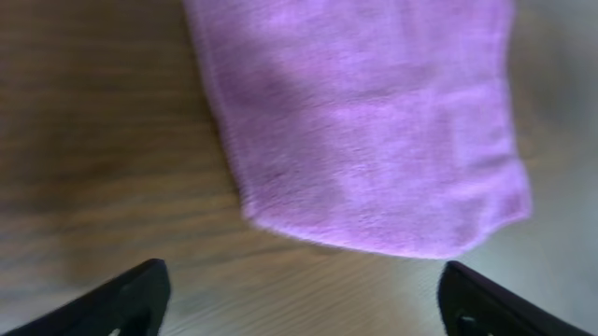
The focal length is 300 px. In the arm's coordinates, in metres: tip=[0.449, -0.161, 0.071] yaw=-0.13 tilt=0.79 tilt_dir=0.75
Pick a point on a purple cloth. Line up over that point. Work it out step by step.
Purple cloth: at (358, 87)
Going straight down, the gripper lands at: (220, 246)
Gap right in the image ≈ 0.088 m
Gap up in the image ≈ 0.104 m
Image right, in the arm's axes = (cos(yaw), sin(yaw)) = (cos(-0.13), sin(-0.13)) = (0.992, -0.130)
Image up, in the arm's axes = (-sin(yaw), cos(yaw)) = (0.130, 0.992)
Move = gap right × image right + gap up × image up = 0.088 × (0.992, -0.130) + 0.104 × (0.130, 0.992) = (0.101, 0.092) m
Target = tip + move = (0.449, -0.161) + (0.101, 0.092) = (0.550, -0.069) m
Distance to move = √(0.101² + 0.092²) = 0.137 m
Lined up to begin with (within 0.02 m)? 0.137 ≥ 0.02, so no
